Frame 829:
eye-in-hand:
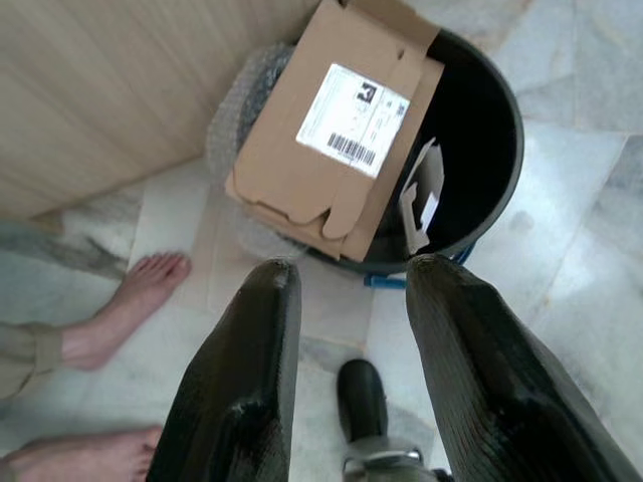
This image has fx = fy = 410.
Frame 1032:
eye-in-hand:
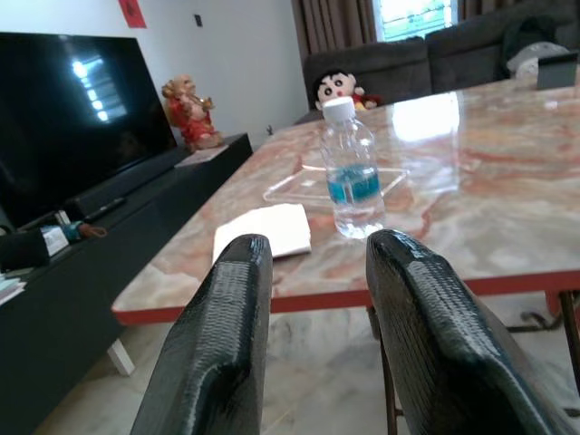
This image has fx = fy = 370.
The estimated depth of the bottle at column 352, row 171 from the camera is 35.4 centimeters.
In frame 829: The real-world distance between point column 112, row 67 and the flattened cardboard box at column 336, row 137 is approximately 25.4 centimeters.
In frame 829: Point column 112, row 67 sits 44.1 centimeters from the camera.
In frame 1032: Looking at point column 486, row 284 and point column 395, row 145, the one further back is point column 395, row 145.
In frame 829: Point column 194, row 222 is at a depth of 73.3 centimeters.
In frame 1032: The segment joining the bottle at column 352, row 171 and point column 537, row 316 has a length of 105.3 centimeters.
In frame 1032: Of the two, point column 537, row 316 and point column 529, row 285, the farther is point column 537, row 316.
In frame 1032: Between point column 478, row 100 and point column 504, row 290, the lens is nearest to point column 504, row 290.
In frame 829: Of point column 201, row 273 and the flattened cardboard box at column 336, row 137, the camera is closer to the flattened cardboard box at column 336, row 137.
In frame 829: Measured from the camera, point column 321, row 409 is 64.2 centimeters away.
